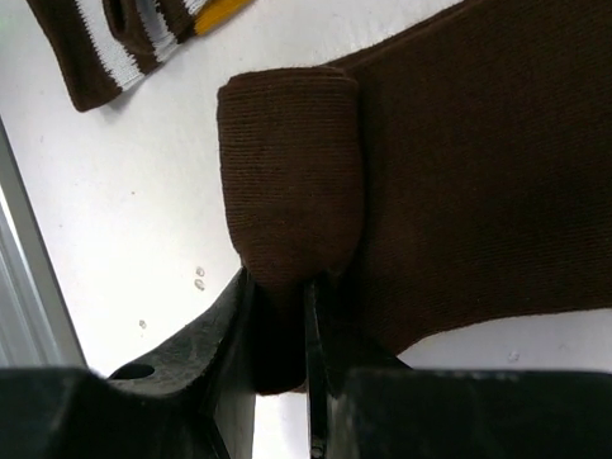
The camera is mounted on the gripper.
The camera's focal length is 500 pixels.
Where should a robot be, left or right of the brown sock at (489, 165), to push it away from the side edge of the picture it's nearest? Right.
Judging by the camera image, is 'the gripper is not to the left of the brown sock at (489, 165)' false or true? False.
